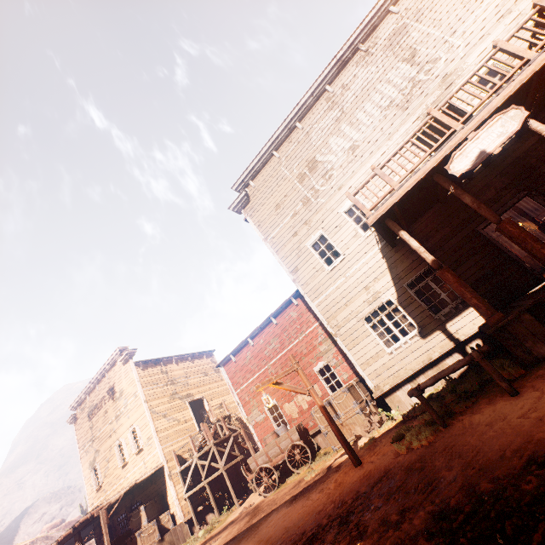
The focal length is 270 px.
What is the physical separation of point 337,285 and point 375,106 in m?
7.60

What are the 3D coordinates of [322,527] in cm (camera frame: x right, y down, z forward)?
(95, 485, 518)

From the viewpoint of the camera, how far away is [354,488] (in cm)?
598

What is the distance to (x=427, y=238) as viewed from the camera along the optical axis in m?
9.66

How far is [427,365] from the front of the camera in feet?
30.4

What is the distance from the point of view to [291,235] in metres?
12.8

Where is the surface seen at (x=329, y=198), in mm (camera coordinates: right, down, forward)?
(2484, -3231, 11953)

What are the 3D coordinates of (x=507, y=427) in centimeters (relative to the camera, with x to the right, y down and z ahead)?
(355, 234, 412)

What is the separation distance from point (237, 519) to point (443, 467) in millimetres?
11453

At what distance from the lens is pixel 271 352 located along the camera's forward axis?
52.3 feet

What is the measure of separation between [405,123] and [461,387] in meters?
9.44

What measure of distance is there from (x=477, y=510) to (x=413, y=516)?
991 mm

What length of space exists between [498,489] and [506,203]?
8657mm

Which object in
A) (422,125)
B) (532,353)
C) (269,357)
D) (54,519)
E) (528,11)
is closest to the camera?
(532,353)

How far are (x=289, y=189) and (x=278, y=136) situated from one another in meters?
2.89

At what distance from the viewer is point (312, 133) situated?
12844 millimetres

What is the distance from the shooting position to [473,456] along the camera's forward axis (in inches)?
157

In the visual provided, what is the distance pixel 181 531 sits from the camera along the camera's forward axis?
1509 centimetres

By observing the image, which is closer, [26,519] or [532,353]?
[532,353]

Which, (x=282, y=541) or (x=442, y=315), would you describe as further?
(x=442, y=315)

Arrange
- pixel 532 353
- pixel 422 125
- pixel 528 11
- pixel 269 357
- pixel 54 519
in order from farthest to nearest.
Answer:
1. pixel 54 519
2. pixel 269 357
3. pixel 528 11
4. pixel 422 125
5. pixel 532 353

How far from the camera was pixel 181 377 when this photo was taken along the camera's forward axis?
22156mm
